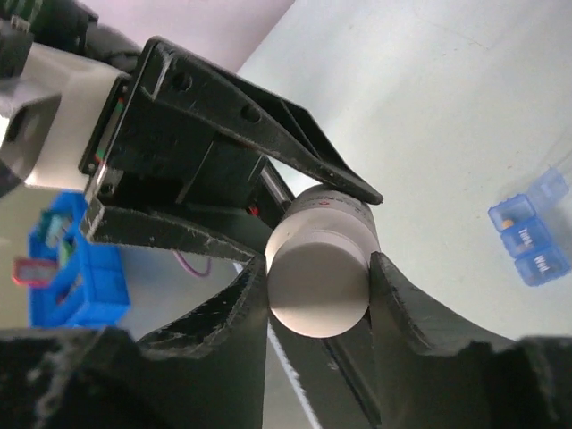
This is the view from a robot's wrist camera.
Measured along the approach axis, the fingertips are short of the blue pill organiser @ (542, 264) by 4.1 inches.
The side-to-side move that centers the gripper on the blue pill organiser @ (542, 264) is 7.8 inches right.
